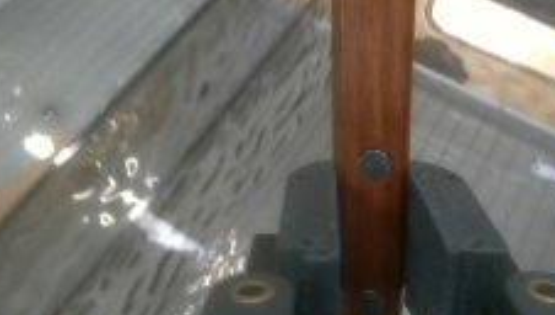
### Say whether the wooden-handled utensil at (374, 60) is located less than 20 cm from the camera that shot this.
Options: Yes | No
Yes

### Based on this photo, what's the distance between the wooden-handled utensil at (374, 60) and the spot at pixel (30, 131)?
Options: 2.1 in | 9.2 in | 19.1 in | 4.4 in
9.2 in

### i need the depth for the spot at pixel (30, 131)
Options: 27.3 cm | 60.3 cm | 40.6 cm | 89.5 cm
27.3 cm

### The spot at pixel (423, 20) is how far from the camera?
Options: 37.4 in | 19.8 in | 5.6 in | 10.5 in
10.5 in

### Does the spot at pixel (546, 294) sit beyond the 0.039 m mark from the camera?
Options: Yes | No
Yes

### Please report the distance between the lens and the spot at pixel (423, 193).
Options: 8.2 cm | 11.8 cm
8.2 cm

